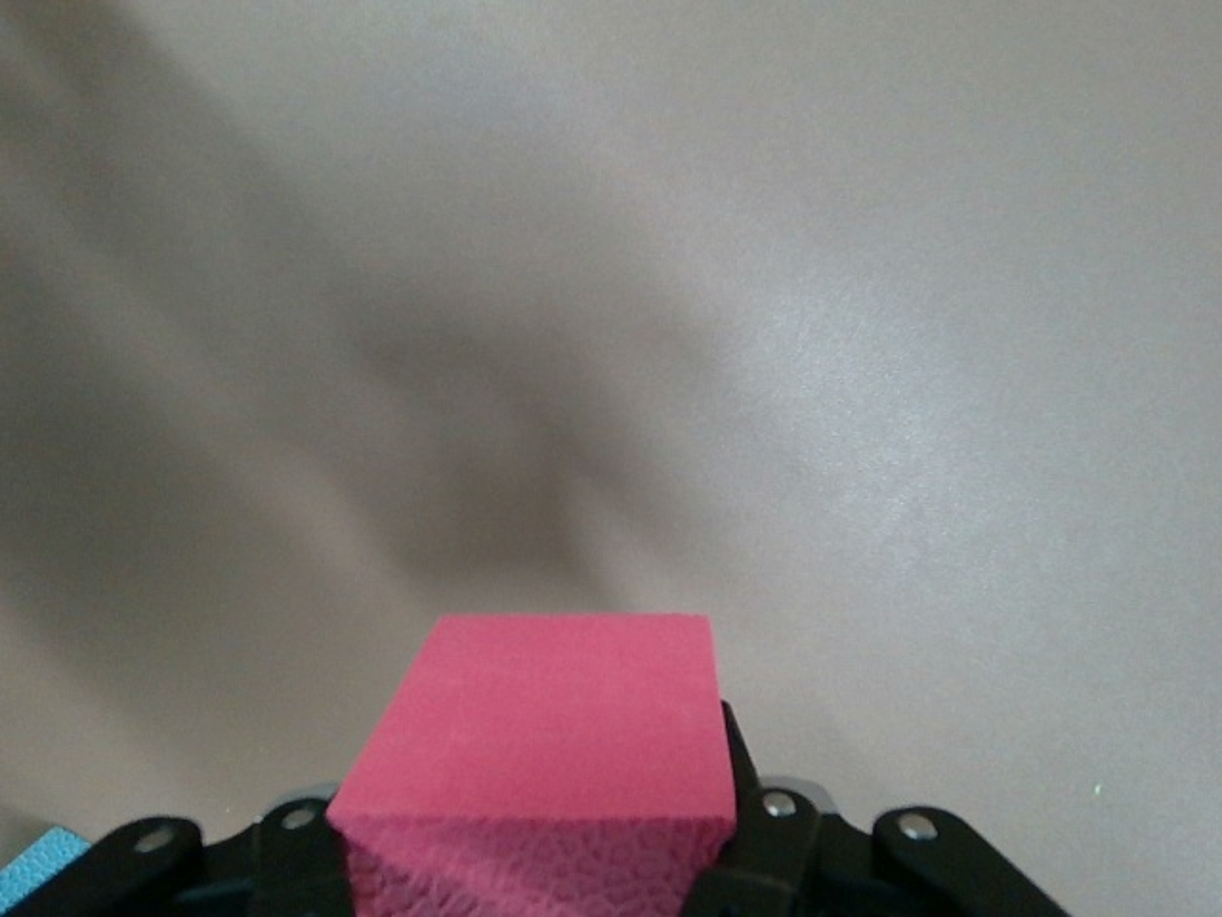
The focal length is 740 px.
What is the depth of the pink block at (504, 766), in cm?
12.5
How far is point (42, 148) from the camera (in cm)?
26.6
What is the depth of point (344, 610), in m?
0.285
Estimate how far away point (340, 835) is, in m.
0.108
